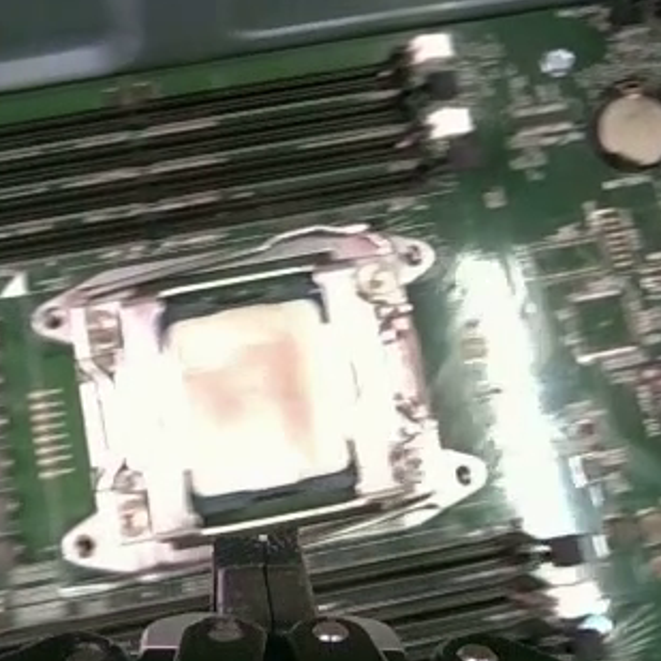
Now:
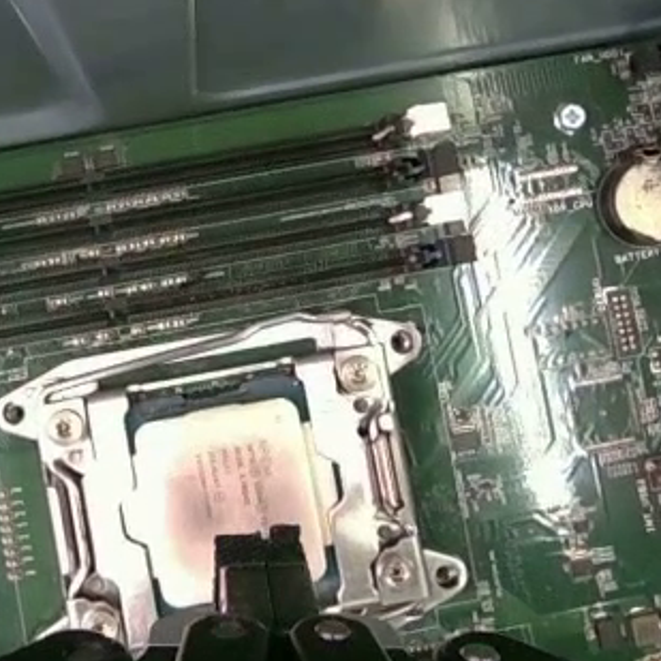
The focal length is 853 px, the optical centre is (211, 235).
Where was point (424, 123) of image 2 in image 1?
[428, 49]
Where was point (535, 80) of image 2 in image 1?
[524, 30]
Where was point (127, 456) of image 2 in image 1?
[158, 355]
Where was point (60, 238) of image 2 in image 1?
[101, 160]
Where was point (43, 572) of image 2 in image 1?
[77, 468]
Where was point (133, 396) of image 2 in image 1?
[165, 301]
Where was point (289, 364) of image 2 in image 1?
[311, 272]
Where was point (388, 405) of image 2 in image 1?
[403, 309]
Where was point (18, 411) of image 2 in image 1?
[55, 318]
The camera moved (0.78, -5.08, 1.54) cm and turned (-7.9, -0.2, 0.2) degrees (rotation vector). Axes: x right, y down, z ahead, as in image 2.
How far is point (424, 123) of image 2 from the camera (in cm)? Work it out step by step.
Same point in image 1: (428, 49)
Lens distortion: small
Corrected for the turn = (428, 49) rotated by (7.9, 0.2, -0.2) degrees = (439, -80)
Parallax in y = -80 − 123 = -203 px
Pixels from centre = -80 − 235 = -315 px
Depth = (focal length × move down − pixels from centre × move ahead) ÷ parallax = (853 × (-5.08) − (-315) × 1.54) ÷ (-203) = (-4333.24 − (-485.1)) ÷ (-203) = -3848.14 ÷ (-203) = 19.0 cm
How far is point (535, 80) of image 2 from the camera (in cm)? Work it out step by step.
Same point in image 1: (524, 30)
Lens distortion: small
Corrected for the turn = (524, 30) rotated by (7.9, 0.2, -0.2) degrees = (540, -101)
Parallax in y = -101 − 80 = -181 px
Pixels from centre = -101 − 235 = -336 px
Depth = (focal length × move down − pixels from centre × move ahead) ÷ parallax = (853 × (-5.08) − (-336) × 1.54) ÷ (-181) = (-4333.24 − (-517.44)) ÷ (-181) = -3815.8 ÷ (-181) = 21.1 cm
